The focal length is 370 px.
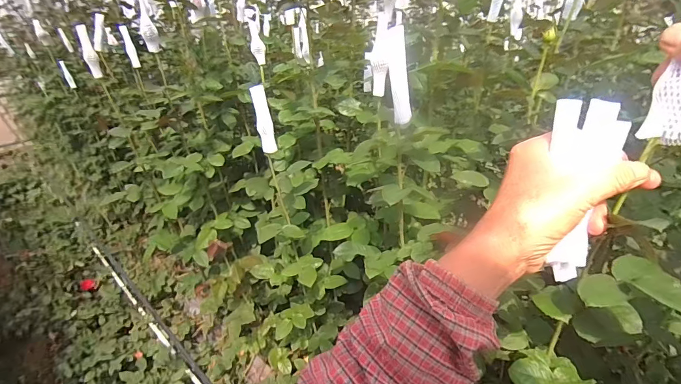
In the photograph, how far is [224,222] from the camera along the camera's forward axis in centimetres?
94.0

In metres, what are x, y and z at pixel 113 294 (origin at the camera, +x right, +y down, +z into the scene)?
(-1.005, 0.452, 1.632)

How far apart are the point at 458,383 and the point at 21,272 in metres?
2.25

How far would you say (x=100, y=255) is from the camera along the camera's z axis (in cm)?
202.2

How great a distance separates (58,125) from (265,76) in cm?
171.8

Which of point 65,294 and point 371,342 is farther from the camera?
point 65,294

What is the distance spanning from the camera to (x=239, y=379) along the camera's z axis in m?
1.31

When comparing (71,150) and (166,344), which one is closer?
(166,344)

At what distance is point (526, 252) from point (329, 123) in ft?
1.81

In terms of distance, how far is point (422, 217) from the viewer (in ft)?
1.83

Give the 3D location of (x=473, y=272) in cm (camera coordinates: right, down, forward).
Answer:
(9.7, 5.8, 26.8)

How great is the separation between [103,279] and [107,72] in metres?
1.11

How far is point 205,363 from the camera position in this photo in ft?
4.54

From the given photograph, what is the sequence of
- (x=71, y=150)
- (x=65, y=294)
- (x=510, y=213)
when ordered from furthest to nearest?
1. (x=71, y=150)
2. (x=65, y=294)
3. (x=510, y=213)

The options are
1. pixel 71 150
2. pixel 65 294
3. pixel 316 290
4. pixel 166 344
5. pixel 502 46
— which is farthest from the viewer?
pixel 71 150

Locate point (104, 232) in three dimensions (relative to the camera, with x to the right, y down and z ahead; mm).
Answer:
(-1353, 234, 2113)

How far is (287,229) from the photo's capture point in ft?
2.08

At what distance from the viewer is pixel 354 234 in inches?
24.88

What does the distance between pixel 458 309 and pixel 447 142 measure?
0.43m

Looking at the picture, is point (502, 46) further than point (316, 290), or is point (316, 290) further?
point (316, 290)

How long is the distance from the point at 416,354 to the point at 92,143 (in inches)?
77.97

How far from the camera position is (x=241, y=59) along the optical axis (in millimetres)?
1060

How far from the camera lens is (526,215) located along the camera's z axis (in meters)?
0.26
